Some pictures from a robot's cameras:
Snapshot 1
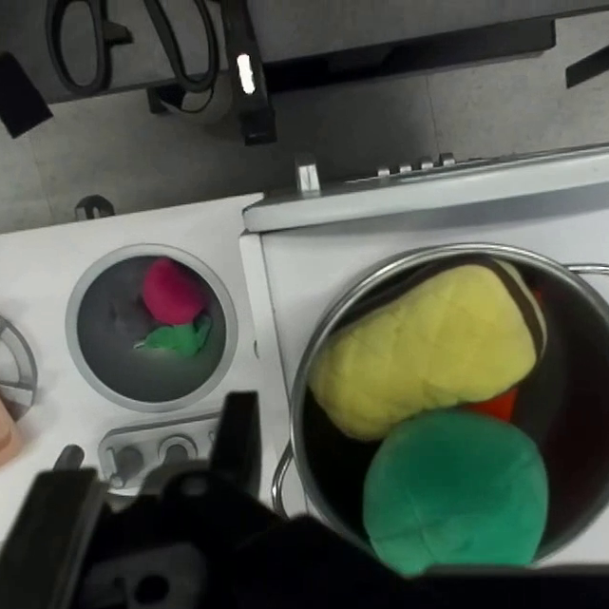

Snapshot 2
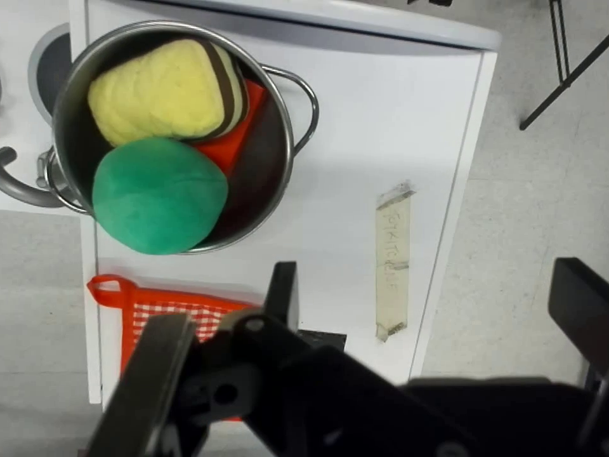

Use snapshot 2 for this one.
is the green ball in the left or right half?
left
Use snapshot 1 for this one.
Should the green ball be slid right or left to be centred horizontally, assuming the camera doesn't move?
left
